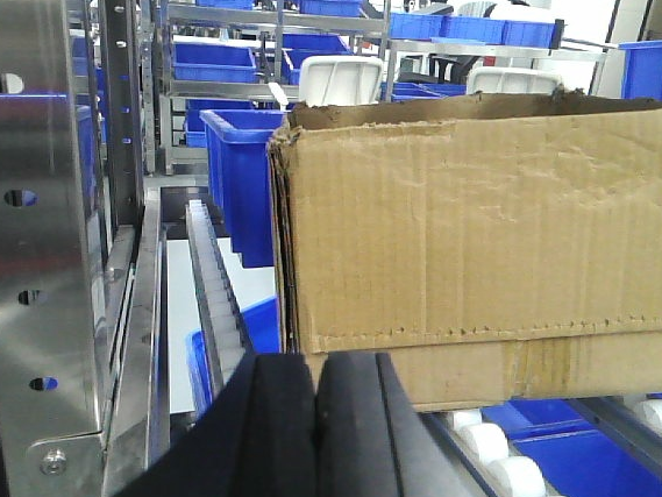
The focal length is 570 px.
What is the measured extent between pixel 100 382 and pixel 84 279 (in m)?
0.078

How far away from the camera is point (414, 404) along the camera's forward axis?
394 millimetres

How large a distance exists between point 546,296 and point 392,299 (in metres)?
0.096

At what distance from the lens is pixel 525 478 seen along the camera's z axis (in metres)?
0.356

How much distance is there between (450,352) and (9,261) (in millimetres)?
264

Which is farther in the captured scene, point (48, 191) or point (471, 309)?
point (471, 309)

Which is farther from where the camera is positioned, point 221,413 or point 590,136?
point 590,136

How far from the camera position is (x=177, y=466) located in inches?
2.98

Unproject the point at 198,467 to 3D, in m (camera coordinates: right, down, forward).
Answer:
(-0.017, 0.028, 0.075)

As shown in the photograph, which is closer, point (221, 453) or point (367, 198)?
point (221, 453)

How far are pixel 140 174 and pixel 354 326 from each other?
604 millimetres

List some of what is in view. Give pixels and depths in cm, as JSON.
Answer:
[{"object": "box", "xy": [483, 229], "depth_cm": 35.5}]

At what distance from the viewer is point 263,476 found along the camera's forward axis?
0.260ft

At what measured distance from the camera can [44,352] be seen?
260 mm

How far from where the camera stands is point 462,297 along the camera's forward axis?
1.204 ft

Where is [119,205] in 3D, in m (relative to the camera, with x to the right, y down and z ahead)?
(-0.311, -0.063, 0.830)

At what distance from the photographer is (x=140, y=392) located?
37.7 centimetres

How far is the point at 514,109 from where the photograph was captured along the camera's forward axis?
2.087 ft
